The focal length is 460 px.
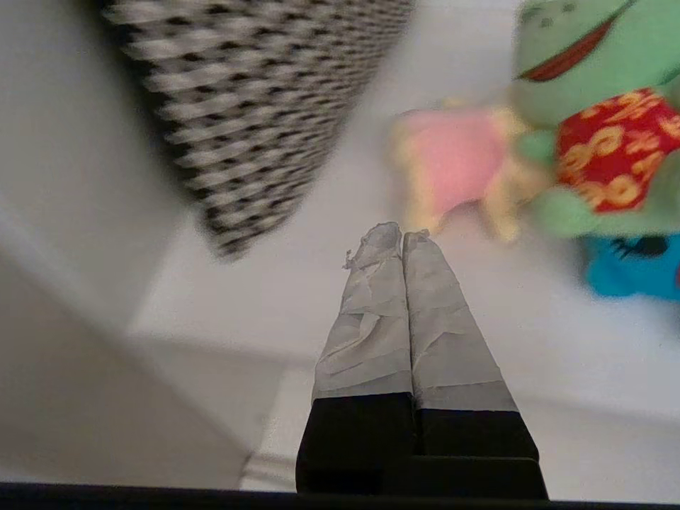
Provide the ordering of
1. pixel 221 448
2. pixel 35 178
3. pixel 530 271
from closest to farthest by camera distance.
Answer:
pixel 35 178
pixel 530 271
pixel 221 448

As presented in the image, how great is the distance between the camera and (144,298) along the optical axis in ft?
1.156

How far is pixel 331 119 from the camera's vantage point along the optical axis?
0.378 meters

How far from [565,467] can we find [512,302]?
1.653 feet

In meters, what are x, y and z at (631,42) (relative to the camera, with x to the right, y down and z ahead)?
(0.157, -0.115, 0.249)

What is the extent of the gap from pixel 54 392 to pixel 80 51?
0.217 m

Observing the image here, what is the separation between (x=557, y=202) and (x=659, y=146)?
0.058 m

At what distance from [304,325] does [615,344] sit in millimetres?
215

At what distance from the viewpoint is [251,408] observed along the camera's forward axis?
66.4 centimetres

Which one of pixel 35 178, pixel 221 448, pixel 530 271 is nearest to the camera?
pixel 35 178

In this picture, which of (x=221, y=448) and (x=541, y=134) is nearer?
(x=541, y=134)

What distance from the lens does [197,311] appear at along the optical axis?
347mm

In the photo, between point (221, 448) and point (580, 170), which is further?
point (221, 448)

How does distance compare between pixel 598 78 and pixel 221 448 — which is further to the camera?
pixel 221 448

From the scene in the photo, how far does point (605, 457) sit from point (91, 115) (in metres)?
0.792

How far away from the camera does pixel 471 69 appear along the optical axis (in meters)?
0.482

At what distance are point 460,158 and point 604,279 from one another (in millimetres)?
132

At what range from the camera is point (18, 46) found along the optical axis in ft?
0.772

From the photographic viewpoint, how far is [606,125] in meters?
0.263

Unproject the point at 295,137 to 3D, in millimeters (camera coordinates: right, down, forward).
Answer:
(-33, -86, 341)

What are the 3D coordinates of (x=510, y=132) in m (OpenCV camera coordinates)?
(0.121, -0.087, 0.333)

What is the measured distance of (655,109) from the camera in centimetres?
25.3

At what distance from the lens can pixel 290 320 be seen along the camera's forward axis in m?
0.339
